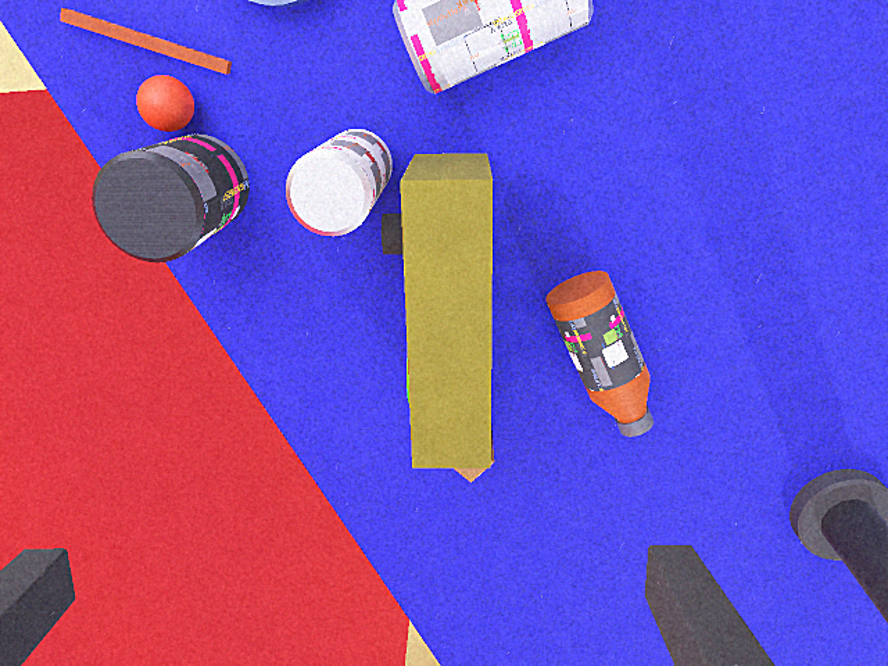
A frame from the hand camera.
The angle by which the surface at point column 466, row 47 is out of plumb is 64°.
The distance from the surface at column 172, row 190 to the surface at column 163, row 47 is 13.7 centimetres.
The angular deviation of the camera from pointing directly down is 22°.
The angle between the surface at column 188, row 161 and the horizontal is 90°.
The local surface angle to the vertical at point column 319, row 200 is 90°.
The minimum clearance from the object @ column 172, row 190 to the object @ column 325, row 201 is 6.2 centimetres.
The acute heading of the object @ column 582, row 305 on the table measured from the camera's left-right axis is 64°.
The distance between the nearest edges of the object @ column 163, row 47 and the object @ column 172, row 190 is 4.8 centimetres.
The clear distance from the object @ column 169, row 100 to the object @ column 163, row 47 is 1.4 centimetres.
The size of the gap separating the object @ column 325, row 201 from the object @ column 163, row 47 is 8.9 centimetres.
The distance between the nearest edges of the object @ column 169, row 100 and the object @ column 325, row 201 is 10.0 centimetres.
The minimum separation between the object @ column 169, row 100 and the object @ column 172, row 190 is 0.5 centimetres.
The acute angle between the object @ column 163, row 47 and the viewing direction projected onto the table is 77°.
